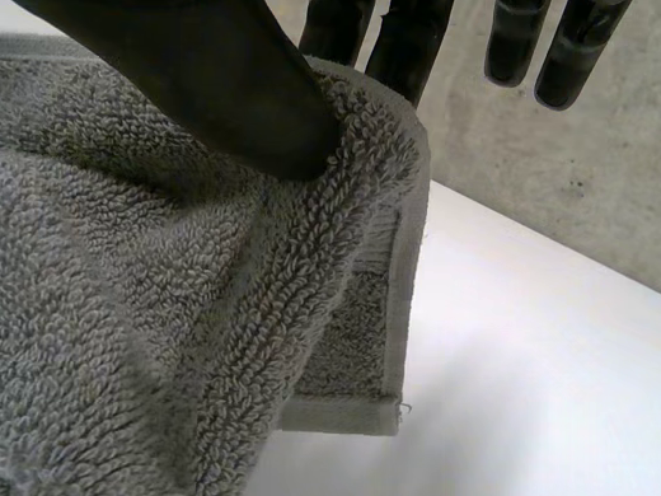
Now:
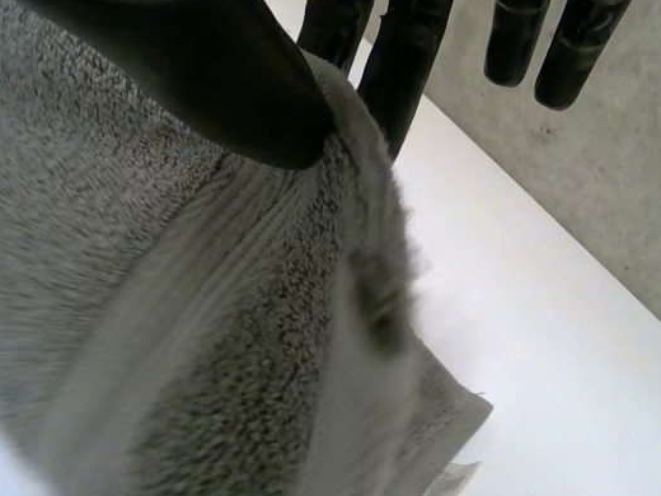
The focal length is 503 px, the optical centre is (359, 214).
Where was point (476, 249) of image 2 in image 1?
[572, 332]
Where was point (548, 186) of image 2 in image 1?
[598, 239]
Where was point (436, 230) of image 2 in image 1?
[525, 323]
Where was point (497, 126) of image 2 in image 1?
[523, 193]
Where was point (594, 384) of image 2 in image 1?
out of view
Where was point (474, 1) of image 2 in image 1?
[462, 79]
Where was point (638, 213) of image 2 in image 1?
out of view
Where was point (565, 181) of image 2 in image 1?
[615, 229]
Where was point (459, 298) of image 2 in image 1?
[589, 397]
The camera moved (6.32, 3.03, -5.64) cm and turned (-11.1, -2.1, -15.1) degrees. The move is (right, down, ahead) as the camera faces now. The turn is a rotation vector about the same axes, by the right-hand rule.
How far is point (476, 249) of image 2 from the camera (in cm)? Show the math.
Match in image 1: (572, 332)
Lens distortion: small
Without the rotation = (572, 332) rotated by (11.1, 2.1, 15.1) degrees = (561, 287)
Disparity in x = 561 − 476 = 85 px
Pixels from centre = 561 − 359 = 202 px
Depth = (focal length × move right − pixels from centre × move ahead) / disparity = (503 × 6.32 − 202 × (-5.64)) / 85 = (3178.96 − (-1139.28)) / 85 = 4318.24 / 85 = 50.8 cm
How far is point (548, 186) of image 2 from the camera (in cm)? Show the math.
Match in image 1: (598, 239)
Lens distortion: small
Without the rotation = (598, 239) rotated by (11.1, 2.1, 15.1) degrees = (618, 207)
Disparity in x = 618 − 548 = 70 px
Pixels from centre = 618 − 359 = 259 px
Depth = (focal length × move right − pixels from centre × move ahead) / disparity = (503 × 6.32 − 259 × (-5.64)) / 70 = (3178.96 − (-1460.76)) / 70 = 4639.72 / 70 = 66.3 cm
